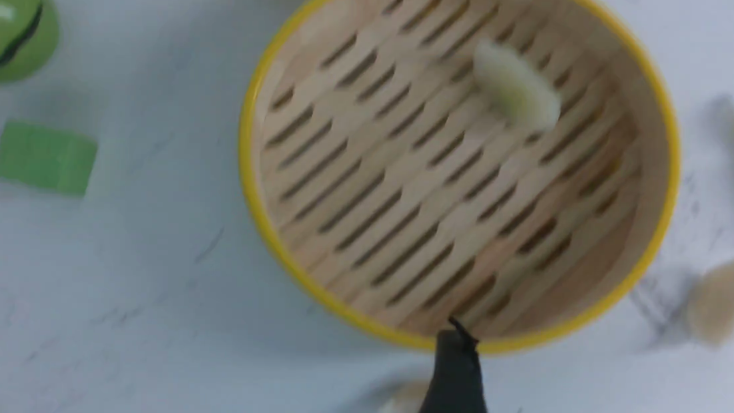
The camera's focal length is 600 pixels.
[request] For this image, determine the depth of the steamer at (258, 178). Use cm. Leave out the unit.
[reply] 31.6
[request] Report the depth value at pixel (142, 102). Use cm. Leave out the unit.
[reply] 37.2
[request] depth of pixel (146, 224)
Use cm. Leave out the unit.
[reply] 35.9
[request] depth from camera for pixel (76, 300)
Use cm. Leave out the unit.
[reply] 35.1
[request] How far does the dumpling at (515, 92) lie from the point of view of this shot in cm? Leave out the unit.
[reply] 34.4
